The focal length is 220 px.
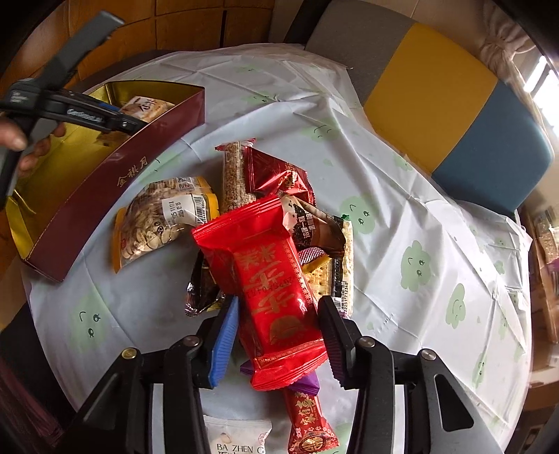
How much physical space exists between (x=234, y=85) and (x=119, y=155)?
0.28 metres

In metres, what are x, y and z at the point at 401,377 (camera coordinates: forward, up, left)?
(0.060, -0.051, -0.047)

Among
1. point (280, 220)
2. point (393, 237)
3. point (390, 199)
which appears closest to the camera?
point (280, 220)

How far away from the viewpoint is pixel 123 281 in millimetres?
144

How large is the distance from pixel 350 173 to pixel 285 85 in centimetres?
24.6

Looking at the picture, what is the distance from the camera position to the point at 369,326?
0.564 feet

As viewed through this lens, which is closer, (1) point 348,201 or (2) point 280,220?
(2) point 280,220

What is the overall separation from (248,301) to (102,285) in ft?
0.45

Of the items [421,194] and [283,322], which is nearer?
[283,322]

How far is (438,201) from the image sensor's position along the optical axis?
269 mm

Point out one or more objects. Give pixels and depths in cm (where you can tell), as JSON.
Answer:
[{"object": "maroon box wall", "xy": [115, 175], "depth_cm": 15.2}, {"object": "red packet", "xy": [273, 279], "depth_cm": 11.5}, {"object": "tablecloth", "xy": [420, 209], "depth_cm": 24.6}, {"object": "white packet", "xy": [237, 437]}]

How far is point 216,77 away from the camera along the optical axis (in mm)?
319

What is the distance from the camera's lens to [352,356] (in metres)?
0.07

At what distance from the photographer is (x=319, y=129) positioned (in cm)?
27.1

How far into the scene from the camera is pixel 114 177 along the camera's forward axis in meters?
0.15

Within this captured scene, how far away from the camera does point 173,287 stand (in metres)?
0.15

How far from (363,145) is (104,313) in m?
0.37

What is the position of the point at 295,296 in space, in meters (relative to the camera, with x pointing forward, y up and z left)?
(0.111, -0.028, -0.009)
